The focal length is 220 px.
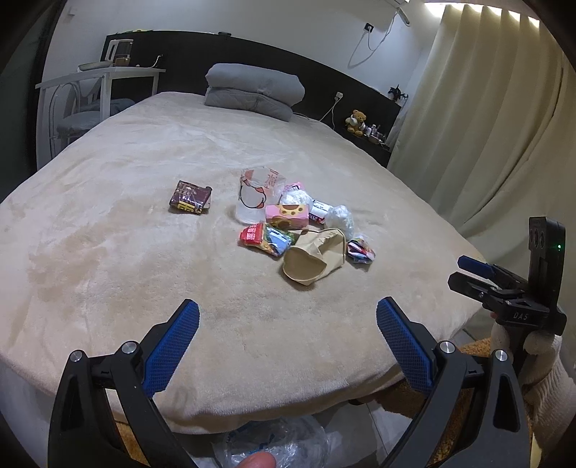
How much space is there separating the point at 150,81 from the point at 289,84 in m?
1.16

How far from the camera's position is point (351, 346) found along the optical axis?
24.6 centimetres

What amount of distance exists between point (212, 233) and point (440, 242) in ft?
2.01

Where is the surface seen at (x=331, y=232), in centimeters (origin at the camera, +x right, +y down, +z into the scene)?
(5.7, -1.1, 29.7)

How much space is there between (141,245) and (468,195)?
1.61m

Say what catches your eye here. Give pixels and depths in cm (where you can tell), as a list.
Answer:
- white desk (101, 77)
- clear plastic bag (274, 445)
- pink carton (287, 215): 31.0 cm
- clear plastic cup (256, 196)
- crumpled brown paper bag (314, 255): 25.5 cm
- beige bed (108, 234): 20.0 cm

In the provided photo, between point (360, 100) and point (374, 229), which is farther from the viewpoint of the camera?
point (360, 100)

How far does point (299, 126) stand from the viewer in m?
1.33

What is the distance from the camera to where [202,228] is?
0.28 m

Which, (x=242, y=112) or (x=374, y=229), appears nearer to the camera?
(x=374, y=229)

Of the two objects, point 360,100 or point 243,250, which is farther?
point 360,100

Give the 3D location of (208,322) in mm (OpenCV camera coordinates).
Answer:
(-81, 82, 203)

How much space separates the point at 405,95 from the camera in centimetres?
186.3

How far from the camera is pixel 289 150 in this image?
2.316ft

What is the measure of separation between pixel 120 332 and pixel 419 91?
2.49 metres

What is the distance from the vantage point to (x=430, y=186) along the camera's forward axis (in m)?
1.56

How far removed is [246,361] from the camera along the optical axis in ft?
0.64

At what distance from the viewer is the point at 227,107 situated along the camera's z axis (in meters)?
1.23
